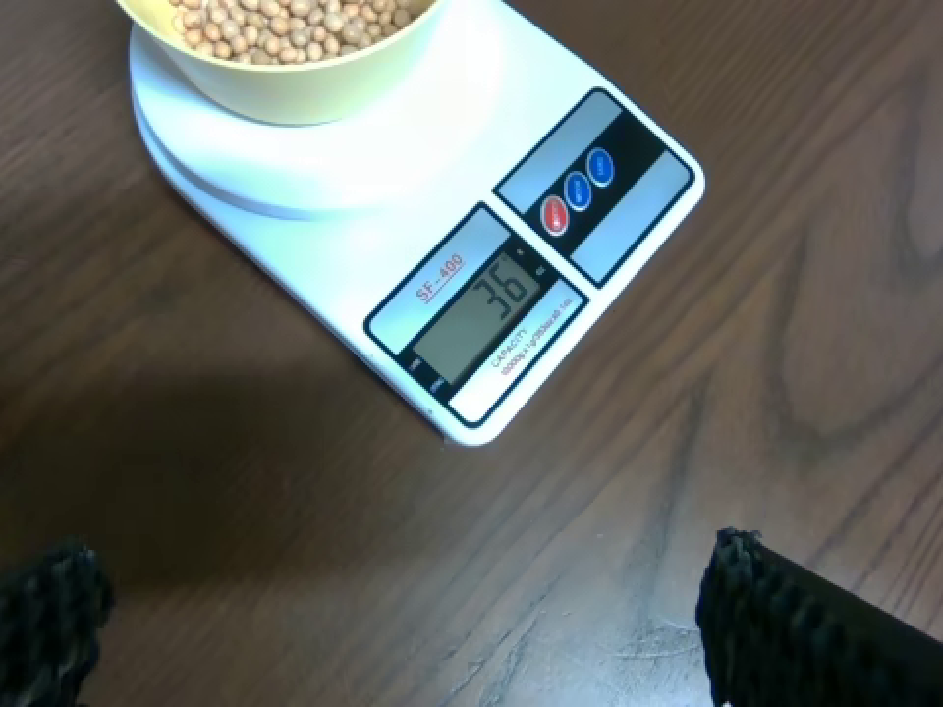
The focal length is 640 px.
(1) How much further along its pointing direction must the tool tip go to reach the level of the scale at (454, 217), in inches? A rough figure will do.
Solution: The scale at (454, 217) lies ahead of the gripper tips, along the gripper axis, by 7 in.
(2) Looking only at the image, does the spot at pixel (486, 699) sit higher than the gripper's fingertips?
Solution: No.
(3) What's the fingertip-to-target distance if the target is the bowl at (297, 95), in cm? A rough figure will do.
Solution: The Euclidean distance from the gripper fingertips to the bowl at (297, 95) is 17 cm.
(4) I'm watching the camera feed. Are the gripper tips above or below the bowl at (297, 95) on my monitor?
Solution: In the image, the gripper tips are below the bowl at (297, 95).
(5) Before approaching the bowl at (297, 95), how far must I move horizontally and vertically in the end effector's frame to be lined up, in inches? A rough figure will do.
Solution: In the gripper's frame, pointing the fingers straight at the bowl at (297, 95) calls for a shift of 1 in left and 2 in up.
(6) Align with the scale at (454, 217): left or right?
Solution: Aligning the TCP with the scale at (454, 217) requires a shift to the right.
